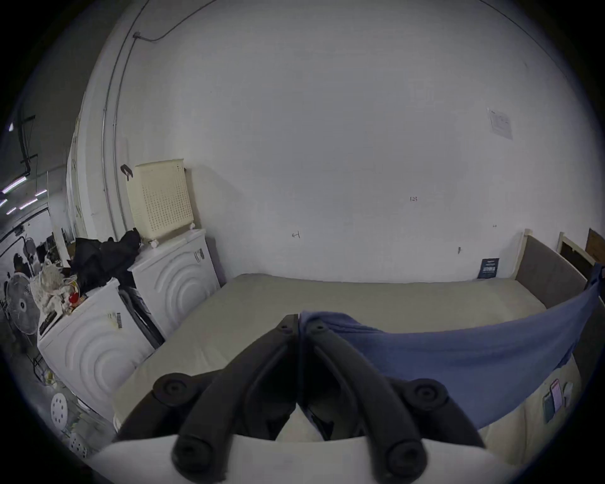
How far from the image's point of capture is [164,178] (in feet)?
2.71

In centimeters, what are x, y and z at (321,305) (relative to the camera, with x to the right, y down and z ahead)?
(9.0, 30.1, 81.8)

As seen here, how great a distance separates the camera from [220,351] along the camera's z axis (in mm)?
568

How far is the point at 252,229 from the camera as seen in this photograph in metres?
1.08

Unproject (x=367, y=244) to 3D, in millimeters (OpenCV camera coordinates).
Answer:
(348, 10, 926)

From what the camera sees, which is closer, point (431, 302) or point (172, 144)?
point (431, 302)

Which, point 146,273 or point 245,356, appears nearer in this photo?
point 245,356

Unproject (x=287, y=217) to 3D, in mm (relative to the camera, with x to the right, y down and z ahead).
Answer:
(-85, -140, 993)

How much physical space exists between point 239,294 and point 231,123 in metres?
1.01

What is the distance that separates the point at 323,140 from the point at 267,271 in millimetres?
862

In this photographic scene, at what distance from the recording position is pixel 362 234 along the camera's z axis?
2.999 ft

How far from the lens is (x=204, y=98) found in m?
0.81

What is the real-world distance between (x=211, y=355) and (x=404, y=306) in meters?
0.86

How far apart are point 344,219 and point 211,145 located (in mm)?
945

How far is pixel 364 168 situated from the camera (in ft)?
2.60

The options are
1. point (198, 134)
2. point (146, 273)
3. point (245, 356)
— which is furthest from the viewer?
point (198, 134)

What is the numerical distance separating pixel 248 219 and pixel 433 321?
112.8cm

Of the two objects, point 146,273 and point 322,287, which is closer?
point 146,273

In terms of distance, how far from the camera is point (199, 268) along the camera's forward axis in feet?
3.28

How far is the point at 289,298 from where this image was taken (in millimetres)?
887

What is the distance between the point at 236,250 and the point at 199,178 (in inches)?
22.42

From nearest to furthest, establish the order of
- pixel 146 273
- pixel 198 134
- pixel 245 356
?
pixel 245 356 → pixel 146 273 → pixel 198 134

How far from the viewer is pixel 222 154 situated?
94.7 cm
